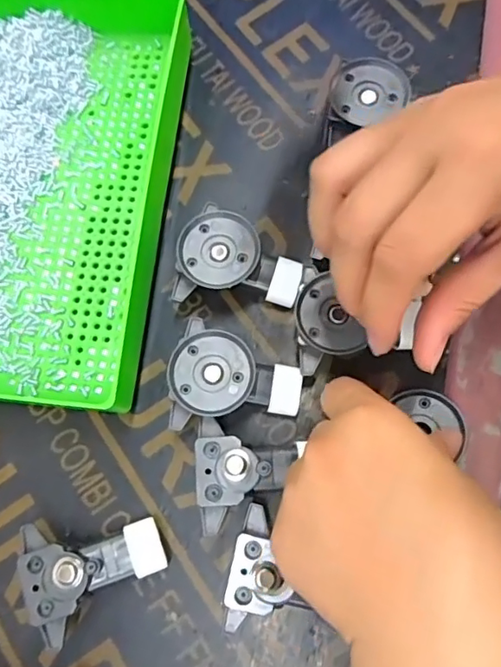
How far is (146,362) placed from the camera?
29.6 centimetres

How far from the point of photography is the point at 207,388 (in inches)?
10.38

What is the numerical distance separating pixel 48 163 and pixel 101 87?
0.060m

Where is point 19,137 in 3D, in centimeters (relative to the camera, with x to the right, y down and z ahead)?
(-13.7, -11.4, 32.1)

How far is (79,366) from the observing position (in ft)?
0.942

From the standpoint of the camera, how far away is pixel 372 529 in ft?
0.548

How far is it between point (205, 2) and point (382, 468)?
13.01 inches

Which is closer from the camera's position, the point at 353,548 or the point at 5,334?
the point at 353,548

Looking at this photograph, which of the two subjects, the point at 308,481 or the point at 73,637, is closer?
the point at 308,481

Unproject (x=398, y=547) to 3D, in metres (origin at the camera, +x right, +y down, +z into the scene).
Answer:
(0.045, 0.067, 0.162)

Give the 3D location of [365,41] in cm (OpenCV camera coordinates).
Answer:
(7.2, -18.2, 34.5)

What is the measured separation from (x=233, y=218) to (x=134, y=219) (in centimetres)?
6.1

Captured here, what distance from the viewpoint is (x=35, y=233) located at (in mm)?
310

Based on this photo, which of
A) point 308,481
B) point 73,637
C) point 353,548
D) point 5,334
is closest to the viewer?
point 353,548

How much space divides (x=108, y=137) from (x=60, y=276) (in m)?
0.091

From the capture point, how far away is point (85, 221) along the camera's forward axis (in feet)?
1.023

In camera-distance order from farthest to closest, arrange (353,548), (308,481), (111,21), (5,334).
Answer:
(111,21), (5,334), (308,481), (353,548)

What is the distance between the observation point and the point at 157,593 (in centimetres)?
26.2

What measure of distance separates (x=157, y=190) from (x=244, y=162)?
55 millimetres

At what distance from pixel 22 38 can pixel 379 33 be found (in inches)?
8.62

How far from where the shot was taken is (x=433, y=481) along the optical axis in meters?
0.174

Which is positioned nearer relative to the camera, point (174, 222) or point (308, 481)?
point (308, 481)

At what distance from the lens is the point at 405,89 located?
30.1 centimetres
